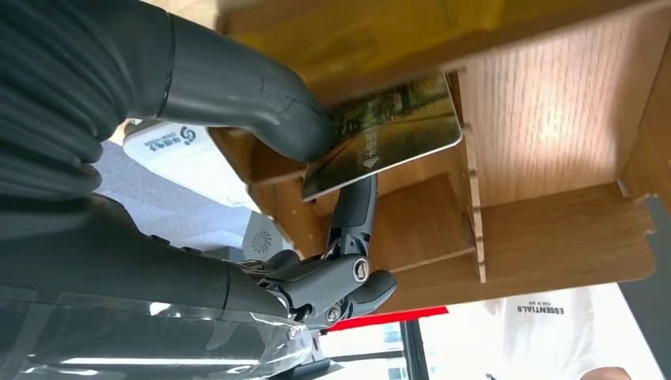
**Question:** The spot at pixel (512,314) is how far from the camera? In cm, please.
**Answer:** 73.5 centimeters

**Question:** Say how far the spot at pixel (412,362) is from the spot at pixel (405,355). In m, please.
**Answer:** 0.092 meters

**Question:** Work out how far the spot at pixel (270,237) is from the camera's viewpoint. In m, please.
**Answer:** 1.335 meters

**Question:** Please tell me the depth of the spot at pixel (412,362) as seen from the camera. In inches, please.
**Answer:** 121.4 inches

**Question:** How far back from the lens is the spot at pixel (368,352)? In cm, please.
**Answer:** 329.1 centimeters

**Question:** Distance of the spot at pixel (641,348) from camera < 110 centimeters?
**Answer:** yes

